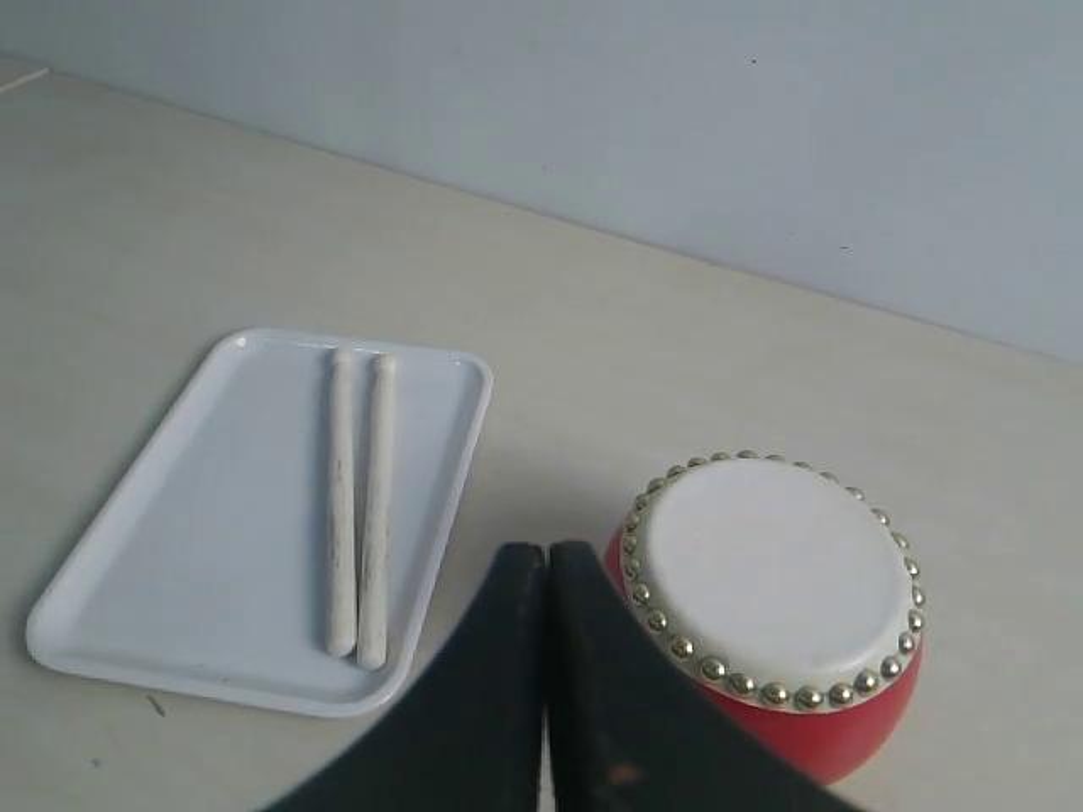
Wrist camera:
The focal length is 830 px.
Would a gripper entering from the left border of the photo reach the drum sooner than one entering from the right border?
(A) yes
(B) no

B

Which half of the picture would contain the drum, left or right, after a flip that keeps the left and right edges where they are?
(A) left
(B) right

B

